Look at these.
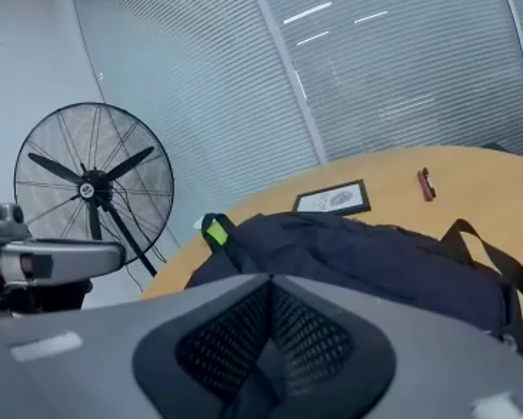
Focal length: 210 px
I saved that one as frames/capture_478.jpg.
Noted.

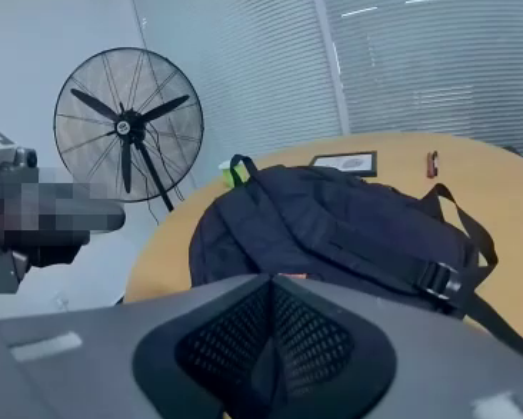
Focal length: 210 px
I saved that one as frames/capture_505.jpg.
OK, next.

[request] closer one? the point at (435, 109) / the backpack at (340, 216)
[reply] The backpack at (340, 216).
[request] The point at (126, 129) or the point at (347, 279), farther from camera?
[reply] The point at (126, 129).
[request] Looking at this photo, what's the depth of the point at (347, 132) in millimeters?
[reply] 905 millimetres.
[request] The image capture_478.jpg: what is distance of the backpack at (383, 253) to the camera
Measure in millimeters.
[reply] 252 millimetres.
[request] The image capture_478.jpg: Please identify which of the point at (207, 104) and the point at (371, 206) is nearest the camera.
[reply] The point at (371, 206).
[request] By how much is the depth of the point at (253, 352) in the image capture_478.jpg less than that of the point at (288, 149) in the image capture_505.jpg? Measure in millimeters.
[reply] 783 millimetres.
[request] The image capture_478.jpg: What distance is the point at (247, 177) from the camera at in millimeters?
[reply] 1057 millimetres.
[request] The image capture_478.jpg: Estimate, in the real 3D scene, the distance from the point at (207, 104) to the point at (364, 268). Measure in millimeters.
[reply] 957 millimetres.
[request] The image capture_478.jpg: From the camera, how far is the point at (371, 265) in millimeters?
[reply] 249 millimetres.
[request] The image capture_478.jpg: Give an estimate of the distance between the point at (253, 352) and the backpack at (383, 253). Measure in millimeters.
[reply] 225 millimetres.
